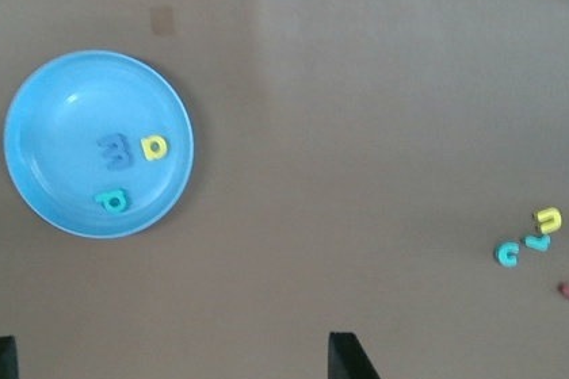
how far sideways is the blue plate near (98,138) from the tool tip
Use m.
left: 0.110

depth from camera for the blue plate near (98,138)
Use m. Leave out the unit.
0.568

